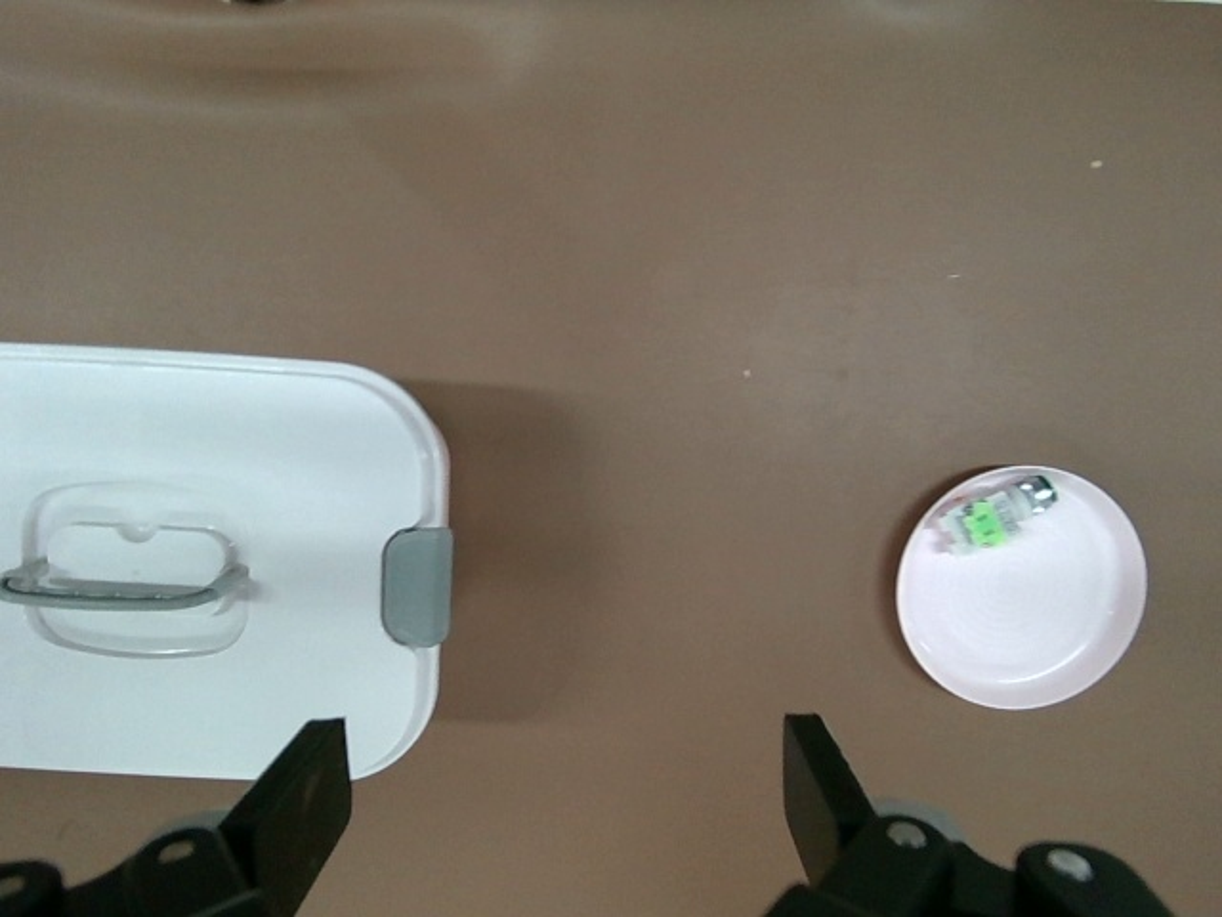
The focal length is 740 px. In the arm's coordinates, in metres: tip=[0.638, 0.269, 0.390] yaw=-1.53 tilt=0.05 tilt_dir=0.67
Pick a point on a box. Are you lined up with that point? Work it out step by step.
Box: pixel (210, 554)
Going straight down, the gripper lands at: (610, 499)
Offset right in the picture ~ -0.216 m
Offset up in the picture ~ -0.007 m
Picture right, in the arm's axes = (cos(yaw), sin(yaw)) = (cos(-1.53), sin(-1.53)) = (0.041, -0.999)
Picture up, in the arm's axes = (-sin(yaw), cos(yaw)) = (0.999, 0.041)
Move = offset right * picture right + offset up * picture up = -0.216 * (0.041, -0.999) + (-0.007) * (0.999, 0.041) = (-0.016, 0.215) m
Target = tip + move = (0.638, 0.269) + (-0.016, 0.215) = (0.622, 0.484) m
Length of the move = sqrt((-0.016)**2 + 0.215**2) = 0.216 m
Lined up (within 0.02 m)? 0.216 >= 0.02, so no
